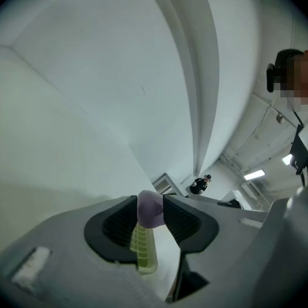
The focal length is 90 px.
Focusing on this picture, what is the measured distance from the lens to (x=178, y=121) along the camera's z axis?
0.751 meters

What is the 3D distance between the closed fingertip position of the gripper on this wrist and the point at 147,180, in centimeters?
33.5

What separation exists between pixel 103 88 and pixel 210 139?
121.5 centimetres

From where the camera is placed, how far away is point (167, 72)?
1.310ft

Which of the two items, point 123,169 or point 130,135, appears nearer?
point 123,169

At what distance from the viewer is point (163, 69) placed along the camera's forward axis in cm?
37.8

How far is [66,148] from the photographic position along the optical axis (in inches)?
5.68

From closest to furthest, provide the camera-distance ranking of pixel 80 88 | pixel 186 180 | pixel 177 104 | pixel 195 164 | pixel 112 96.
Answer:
1. pixel 80 88
2. pixel 112 96
3. pixel 177 104
4. pixel 195 164
5. pixel 186 180

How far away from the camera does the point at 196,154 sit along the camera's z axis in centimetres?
179.3

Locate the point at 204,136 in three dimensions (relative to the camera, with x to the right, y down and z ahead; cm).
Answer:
(67.0, -23.3, 112.7)

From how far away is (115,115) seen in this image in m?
0.429

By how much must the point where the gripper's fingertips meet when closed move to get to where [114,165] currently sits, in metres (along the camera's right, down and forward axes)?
(-0.127, -0.013, 0.167)

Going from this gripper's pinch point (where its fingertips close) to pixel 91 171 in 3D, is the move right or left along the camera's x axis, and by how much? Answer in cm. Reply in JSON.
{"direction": "left", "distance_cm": 13.8}

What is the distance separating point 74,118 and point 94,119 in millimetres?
153

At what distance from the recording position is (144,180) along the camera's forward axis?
0.404m

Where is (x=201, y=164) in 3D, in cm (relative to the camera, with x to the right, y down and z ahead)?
(119.9, 28.3, 218.2)

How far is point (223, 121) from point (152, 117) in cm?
97.1

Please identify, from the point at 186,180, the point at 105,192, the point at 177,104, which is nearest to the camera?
the point at 105,192

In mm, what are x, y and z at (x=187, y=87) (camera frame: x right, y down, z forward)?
(239, -461, 534)

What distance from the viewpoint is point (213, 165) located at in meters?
4.639

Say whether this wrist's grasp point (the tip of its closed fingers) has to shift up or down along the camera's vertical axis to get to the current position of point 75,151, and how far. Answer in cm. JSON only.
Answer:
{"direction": "up", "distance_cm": 5.7}

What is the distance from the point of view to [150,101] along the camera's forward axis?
0.483 m

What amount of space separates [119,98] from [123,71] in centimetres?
12.8

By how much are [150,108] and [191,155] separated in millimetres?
1360

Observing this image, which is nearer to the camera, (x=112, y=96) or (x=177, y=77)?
(x=112, y=96)

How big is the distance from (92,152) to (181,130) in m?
0.811
